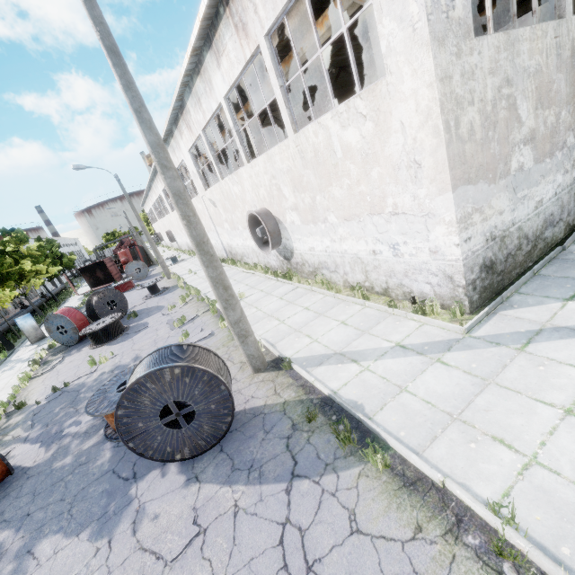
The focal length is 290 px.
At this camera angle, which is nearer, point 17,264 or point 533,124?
point 533,124

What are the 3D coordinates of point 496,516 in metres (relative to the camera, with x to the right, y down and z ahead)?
(2.32, 2.54, 3.20)

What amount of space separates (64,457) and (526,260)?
42.0 ft

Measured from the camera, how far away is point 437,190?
19.6 feet

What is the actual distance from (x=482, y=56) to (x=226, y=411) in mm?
8453

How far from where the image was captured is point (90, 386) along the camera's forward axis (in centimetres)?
1038

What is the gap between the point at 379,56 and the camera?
28.3ft

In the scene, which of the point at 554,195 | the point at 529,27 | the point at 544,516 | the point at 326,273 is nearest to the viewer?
the point at 544,516

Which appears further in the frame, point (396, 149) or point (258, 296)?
point (258, 296)

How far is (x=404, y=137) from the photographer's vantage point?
6.03 metres

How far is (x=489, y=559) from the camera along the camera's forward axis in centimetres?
302

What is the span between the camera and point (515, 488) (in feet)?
11.4

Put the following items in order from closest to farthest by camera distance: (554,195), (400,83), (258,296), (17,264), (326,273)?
(400,83), (554,195), (326,273), (258,296), (17,264)

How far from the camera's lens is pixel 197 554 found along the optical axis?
4.04m

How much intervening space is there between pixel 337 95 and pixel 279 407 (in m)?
31.7

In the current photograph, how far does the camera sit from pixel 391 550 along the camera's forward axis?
336 cm

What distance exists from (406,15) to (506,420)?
684 cm

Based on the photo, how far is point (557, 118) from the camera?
7262 mm

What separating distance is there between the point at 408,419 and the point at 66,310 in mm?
17976

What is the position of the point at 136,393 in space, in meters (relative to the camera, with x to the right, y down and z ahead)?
(-2.65, 1.85, 5.03)

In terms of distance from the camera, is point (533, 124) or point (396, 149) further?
point (533, 124)

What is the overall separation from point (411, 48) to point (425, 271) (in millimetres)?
4573

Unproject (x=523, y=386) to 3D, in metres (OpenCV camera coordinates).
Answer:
(3.81, 1.60, 4.64)
